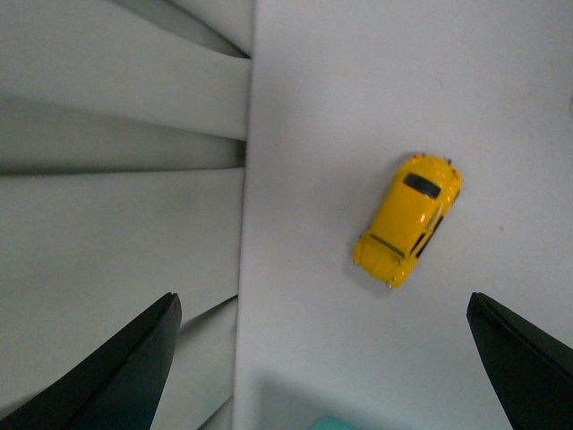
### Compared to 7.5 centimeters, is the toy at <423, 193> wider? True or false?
False.

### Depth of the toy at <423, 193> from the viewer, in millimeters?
Roughly 246 millimeters.

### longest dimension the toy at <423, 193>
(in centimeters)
around 10.2 centimeters

